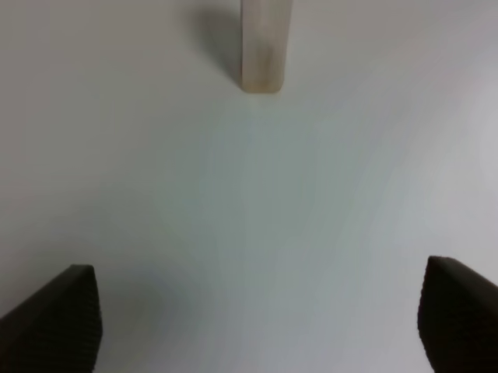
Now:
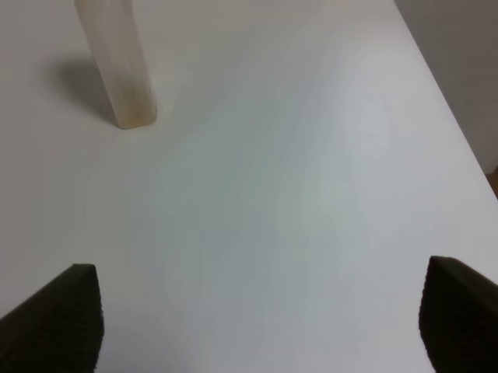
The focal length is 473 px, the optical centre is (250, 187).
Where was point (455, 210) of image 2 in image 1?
out of view
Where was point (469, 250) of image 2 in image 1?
out of view
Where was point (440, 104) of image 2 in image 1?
out of view
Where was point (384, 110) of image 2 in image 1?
out of view
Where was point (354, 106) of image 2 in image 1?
out of view
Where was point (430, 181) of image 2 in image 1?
out of view
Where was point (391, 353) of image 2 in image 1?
out of view
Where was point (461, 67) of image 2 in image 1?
out of view
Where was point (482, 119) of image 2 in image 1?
out of view
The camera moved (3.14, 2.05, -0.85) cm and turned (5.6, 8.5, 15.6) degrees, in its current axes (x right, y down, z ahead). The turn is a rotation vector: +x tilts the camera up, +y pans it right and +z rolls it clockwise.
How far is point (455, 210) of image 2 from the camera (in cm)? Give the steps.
In image 1: out of view, so can't triangulate
Estimated depth ≈ 38.5 cm
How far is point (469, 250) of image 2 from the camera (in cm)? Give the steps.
In image 1: out of view, so can't triangulate
Estimated depth ≈ 36.1 cm
